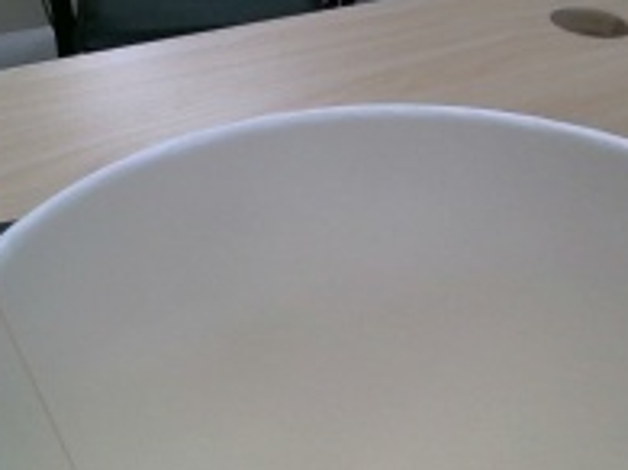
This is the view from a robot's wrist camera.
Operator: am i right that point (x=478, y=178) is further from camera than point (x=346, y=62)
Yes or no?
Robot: No.
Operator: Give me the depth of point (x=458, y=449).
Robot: 9.9 cm.
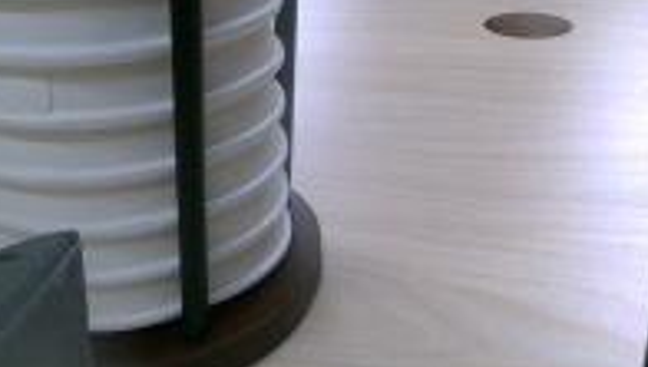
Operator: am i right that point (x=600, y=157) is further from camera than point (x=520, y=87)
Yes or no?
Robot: No.
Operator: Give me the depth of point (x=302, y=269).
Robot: 20.5 cm.
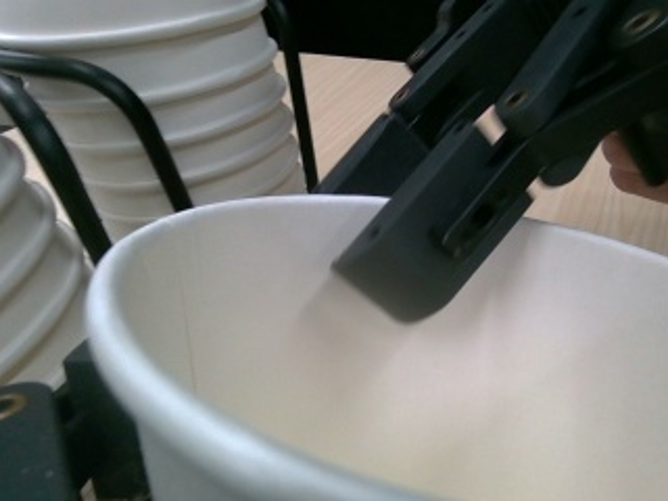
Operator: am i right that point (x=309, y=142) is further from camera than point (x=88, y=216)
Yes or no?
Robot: Yes.
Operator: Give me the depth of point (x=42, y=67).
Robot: 12.9 cm.
